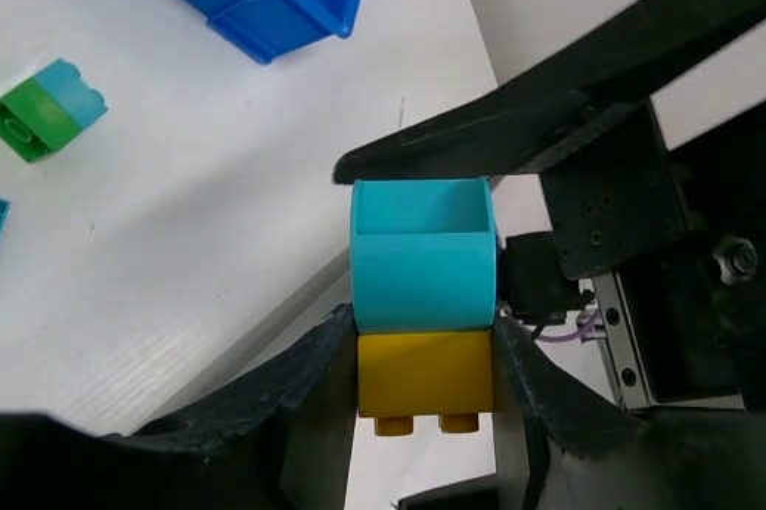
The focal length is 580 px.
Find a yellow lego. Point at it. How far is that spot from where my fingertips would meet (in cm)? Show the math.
Where the fingertips would meet: pixel (425, 323), depth ~ 14.9 cm
Yellow lego: pixel (413, 372), depth ~ 13.5 cm
Ahead = object depth - fingertip depth = 13.5 - 14.9 = -1.4 cm
Right of the fingertips ~ -0.2 cm
Down from the fingertips ~ 1.0 cm
Straight-line distance = sqrt(ahead**2 + right**2 + down**2) = sqrt((-1.4)**2 + (-0.2)**2 + 1.0**2) = 1.7 cm
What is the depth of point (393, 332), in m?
0.135
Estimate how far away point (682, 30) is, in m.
0.138
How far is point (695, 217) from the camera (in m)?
0.165
